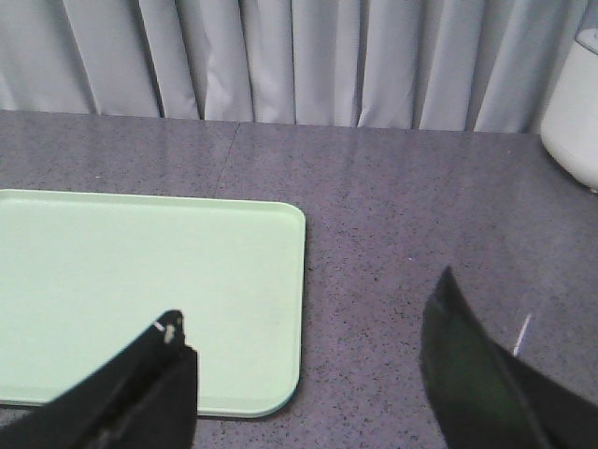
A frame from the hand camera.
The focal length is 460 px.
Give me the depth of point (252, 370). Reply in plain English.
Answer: Maybe 14.1 inches.
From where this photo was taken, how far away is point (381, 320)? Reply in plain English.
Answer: The camera is 16.1 inches from point (381, 320).
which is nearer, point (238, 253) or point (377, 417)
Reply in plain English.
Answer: I'd say point (377, 417).
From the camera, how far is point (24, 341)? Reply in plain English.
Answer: Roughly 14.8 inches from the viewpoint.
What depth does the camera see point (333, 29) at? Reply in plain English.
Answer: Approximately 26.4 inches.
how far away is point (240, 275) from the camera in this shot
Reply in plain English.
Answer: I'd estimate 17.6 inches.
